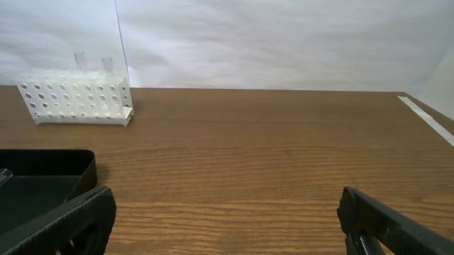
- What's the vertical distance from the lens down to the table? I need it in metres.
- 0.247 metres
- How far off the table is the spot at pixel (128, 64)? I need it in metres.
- 0.061 metres
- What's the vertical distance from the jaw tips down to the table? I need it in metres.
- 0.170 metres
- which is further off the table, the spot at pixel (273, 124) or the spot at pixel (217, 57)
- the spot at pixel (217, 57)
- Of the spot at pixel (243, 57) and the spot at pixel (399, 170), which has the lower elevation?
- the spot at pixel (399, 170)
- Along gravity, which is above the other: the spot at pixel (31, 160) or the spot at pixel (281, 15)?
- the spot at pixel (281, 15)
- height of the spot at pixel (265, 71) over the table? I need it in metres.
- 0.050 metres
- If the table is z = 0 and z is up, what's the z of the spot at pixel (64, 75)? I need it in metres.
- 0.089 metres
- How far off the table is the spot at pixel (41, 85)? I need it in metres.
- 0.076 metres
